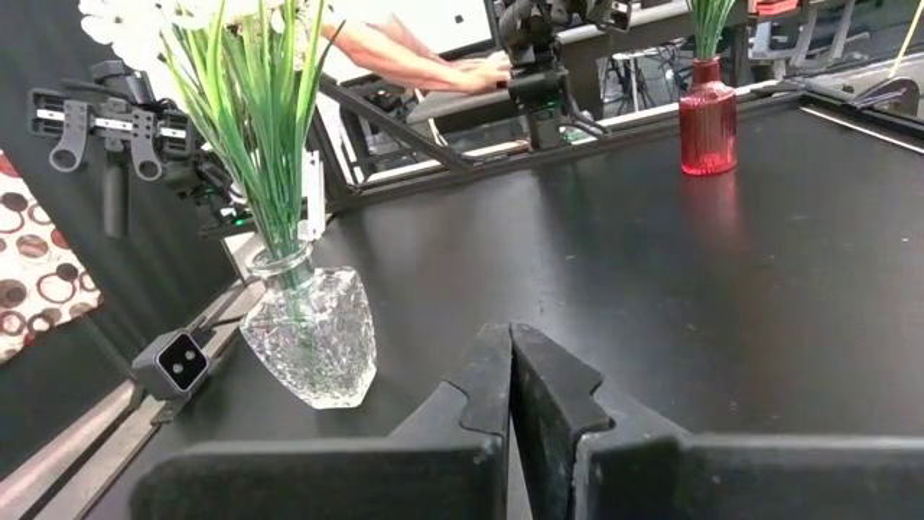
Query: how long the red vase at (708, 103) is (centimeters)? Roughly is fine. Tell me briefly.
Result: around 12 cm
